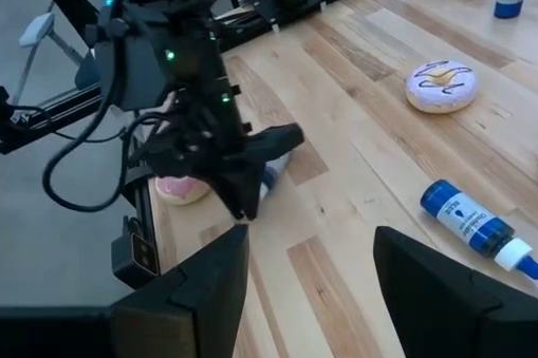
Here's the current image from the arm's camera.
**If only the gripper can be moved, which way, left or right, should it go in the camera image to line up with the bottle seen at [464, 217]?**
Right

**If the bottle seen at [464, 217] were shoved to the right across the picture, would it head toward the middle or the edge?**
The edge

